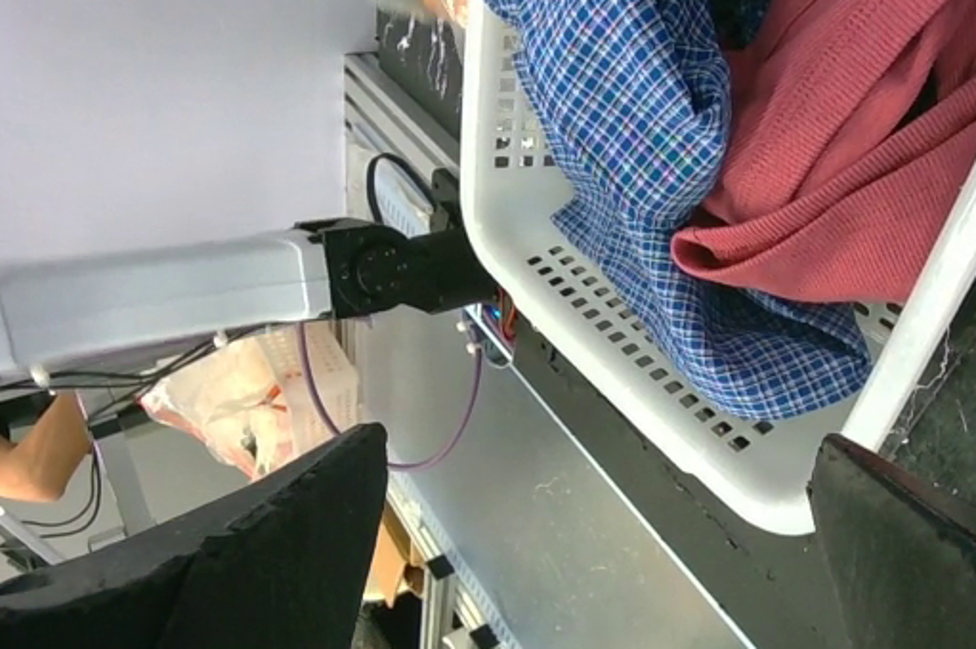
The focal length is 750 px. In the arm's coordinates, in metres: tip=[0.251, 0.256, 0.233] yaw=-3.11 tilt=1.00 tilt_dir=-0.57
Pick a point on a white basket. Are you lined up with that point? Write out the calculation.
White basket: at (755, 466)
Spot straight below the gripper: (912, 317)
Offset right in the image: about -0.064 m
Offset up in the image: about -0.084 m
Image right, in the arm's axes = (cos(yaw), sin(yaw)) = (cos(-3.11), sin(-3.11)) = (-1.000, -0.032)
Image up, in the arm's axes = (-sin(yaw), cos(yaw)) = (0.032, -1.000)
Move = offset right * image right + offset up * image up = -0.064 * (-1.000, -0.032) + (-0.084) * (0.032, -1.000) = (0.061, 0.086) m
Goal = tip + move = (0.251, 0.256) + (0.061, 0.086) = (0.312, 0.342) m
Length of the move = sqrt(0.061^2 + 0.086^2) = 0.105 m
Lined up (within 0.02 m)? 0.105 >= 0.02, so no
